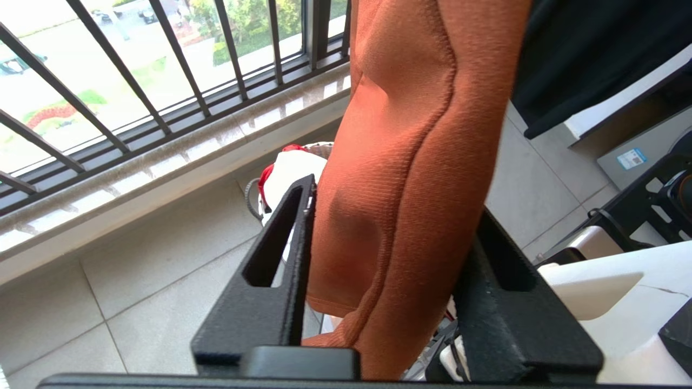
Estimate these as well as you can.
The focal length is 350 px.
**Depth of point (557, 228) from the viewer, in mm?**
1411 mm

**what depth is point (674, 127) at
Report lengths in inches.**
47.8 in

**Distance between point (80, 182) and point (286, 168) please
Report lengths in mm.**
546 mm

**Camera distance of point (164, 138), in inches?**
36.6 in

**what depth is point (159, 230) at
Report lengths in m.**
1.079 m

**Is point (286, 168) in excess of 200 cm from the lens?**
no

